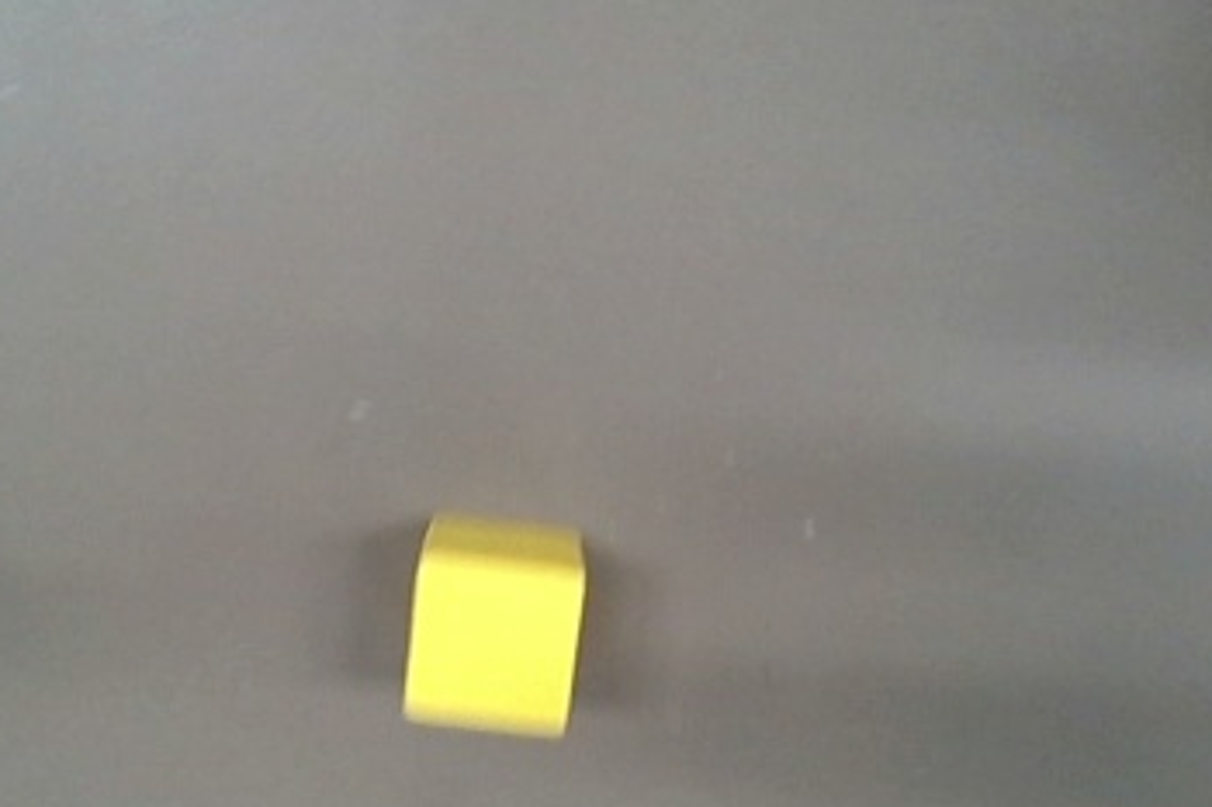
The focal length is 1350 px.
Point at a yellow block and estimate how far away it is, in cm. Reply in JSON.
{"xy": [496, 583], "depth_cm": 39.8}
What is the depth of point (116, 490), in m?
0.445
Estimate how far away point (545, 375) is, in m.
0.430
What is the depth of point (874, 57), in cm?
40.4
